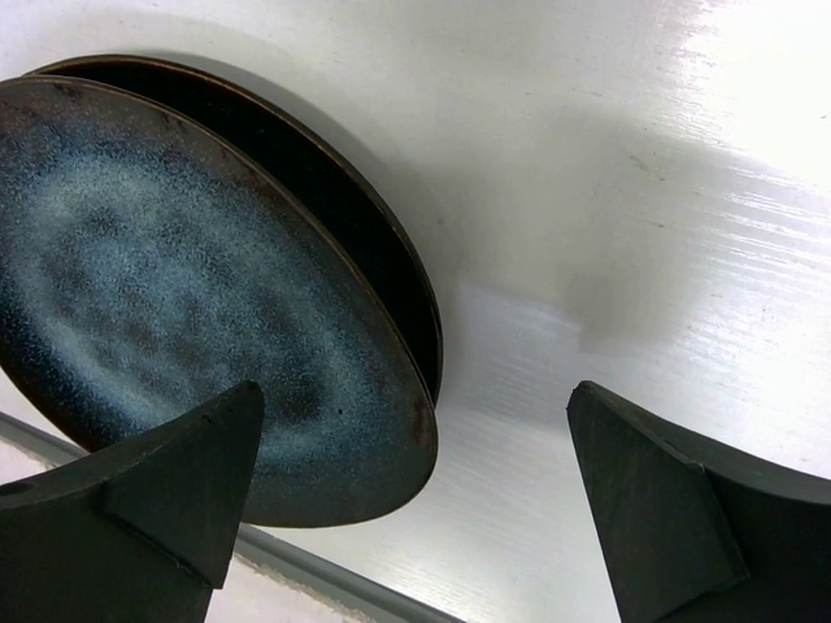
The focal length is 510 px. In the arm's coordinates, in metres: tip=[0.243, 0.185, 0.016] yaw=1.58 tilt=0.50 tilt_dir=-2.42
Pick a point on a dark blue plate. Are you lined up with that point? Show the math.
Dark blue plate: at (169, 278)
Where the gripper would land: (418, 385)
Gap right in the picture ≈ -0.094 m
Gap up in the picture ≈ 0.019 m
Picture right, in the arm's axes = (cos(yaw), sin(yaw)) = (cos(1.58), sin(1.58)) = (-0.009, 1.000)
Picture up, in the arm's axes = (-sin(yaw), cos(yaw)) = (-1.000, -0.009)
Move = gap right * picture right + gap up * picture up = -0.094 * (-0.009, 1.000) + 0.019 * (-1.000, -0.009) = (-0.018, -0.094) m
New position = tip + move = (0.243, 0.185) + (-0.018, -0.094) = (0.225, 0.091) m
Length of the move = sqrt((-0.018)^2 + (-0.094)^2) = 0.096 m
Lined up (within 0.02 m)? 0.096 >= 0.02, so no
